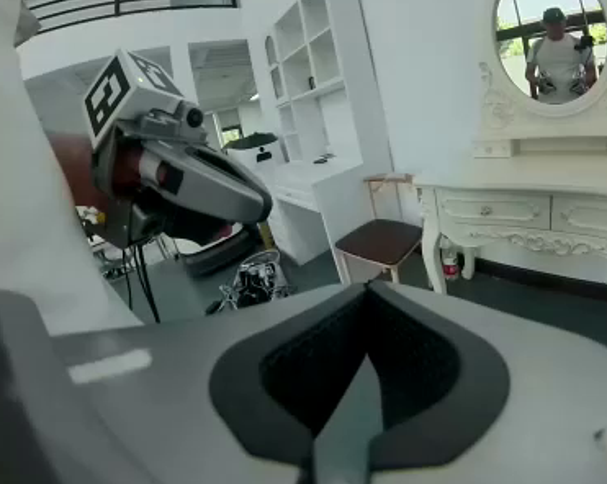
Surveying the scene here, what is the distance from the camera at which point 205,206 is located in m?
0.178

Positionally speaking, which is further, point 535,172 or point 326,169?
point 326,169

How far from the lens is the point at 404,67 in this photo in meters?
1.057

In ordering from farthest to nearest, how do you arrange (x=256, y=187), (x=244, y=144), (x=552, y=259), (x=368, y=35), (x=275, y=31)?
(x=244, y=144) → (x=275, y=31) → (x=368, y=35) → (x=552, y=259) → (x=256, y=187)

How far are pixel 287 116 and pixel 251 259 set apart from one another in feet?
4.158

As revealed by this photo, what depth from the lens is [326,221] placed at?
1369mm

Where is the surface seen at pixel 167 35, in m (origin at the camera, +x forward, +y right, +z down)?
(2.290, -1.847, -2.305)

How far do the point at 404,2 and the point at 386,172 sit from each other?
1048mm

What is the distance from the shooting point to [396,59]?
1.071 m

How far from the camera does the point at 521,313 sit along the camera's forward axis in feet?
3.058

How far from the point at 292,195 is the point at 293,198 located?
25 millimetres

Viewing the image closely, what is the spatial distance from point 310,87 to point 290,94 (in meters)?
0.167

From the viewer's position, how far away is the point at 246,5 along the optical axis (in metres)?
2.319

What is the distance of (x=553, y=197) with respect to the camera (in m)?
0.458

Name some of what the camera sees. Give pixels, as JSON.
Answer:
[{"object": "oval mirror", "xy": [552, 36]}]

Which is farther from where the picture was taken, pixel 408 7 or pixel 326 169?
pixel 326 169

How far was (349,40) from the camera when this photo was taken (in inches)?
43.95

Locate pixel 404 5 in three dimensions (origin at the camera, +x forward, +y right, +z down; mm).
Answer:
(837, 477, -1233)
